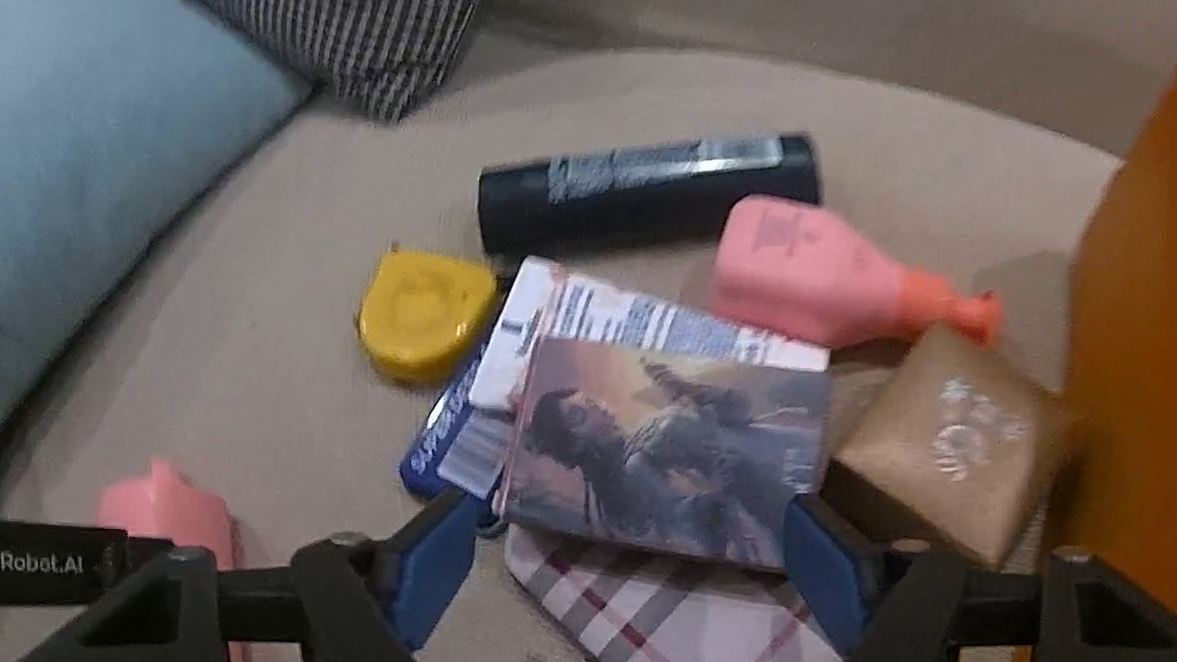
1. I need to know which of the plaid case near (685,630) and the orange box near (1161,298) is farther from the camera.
plaid case
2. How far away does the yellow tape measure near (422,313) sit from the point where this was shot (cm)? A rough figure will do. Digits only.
27
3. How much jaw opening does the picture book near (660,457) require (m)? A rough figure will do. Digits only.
0.05
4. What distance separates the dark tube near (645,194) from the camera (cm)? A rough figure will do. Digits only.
27
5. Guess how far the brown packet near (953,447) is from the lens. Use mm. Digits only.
188
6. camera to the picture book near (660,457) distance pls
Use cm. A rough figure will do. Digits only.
20
